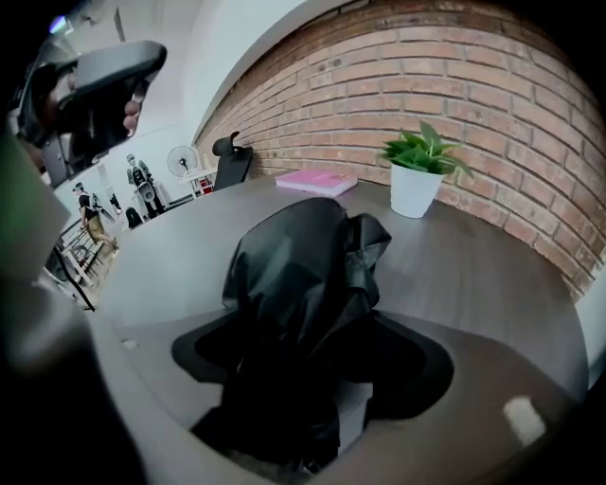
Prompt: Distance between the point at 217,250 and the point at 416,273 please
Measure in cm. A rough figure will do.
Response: 30 cm

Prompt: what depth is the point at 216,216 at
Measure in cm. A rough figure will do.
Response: 33 cm

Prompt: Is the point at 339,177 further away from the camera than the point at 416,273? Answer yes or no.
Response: yes

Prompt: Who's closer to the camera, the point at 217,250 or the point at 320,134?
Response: the point at 217,250

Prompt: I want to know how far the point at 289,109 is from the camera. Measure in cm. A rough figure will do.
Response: 53 cm

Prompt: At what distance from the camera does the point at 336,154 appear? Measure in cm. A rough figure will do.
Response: 50 cm

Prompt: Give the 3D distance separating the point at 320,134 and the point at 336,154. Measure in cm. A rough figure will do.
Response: 11 cm

